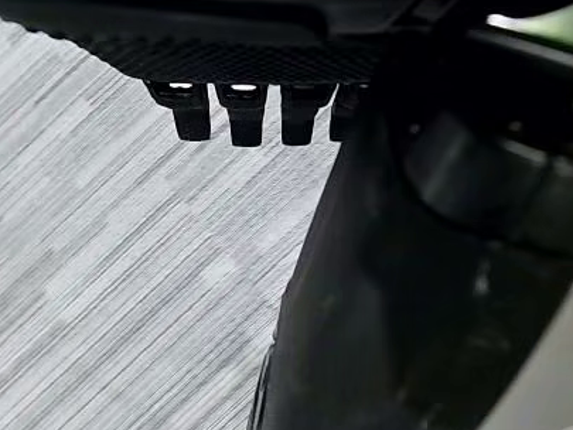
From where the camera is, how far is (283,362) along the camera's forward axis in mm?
72

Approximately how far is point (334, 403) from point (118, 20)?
66 millimetres

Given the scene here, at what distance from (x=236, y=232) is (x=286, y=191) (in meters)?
0.10

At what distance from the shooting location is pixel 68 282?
29.16 inches

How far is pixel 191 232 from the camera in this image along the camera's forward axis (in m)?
0.72

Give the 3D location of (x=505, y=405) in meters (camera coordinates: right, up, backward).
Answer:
(0.092, -0.080, -0.190)

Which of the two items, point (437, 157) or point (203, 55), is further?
point (203, 55)

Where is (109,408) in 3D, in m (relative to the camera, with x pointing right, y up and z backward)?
(-0.279, -0.304, -0.683)

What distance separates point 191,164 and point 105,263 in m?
0.23

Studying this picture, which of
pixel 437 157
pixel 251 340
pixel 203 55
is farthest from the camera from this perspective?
pixel 251 340

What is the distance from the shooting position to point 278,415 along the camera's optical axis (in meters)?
0.08

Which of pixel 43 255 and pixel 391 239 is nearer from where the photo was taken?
pixel 391 239

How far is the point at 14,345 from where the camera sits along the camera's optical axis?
0.73m

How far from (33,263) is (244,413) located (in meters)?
0.46

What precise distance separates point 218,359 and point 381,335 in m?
0.65

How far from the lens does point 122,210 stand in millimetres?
752

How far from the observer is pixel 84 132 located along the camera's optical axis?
0.81 metres

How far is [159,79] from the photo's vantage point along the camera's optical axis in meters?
0.09

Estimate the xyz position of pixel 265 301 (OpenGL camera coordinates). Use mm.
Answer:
(-32, -133, -667)

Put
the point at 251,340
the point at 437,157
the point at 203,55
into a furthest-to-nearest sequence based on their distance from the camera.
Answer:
the point at 251,340 → the point at 203,55 → the point at 437,157

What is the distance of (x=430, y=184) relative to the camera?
49mm

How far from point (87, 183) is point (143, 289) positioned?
235 mm
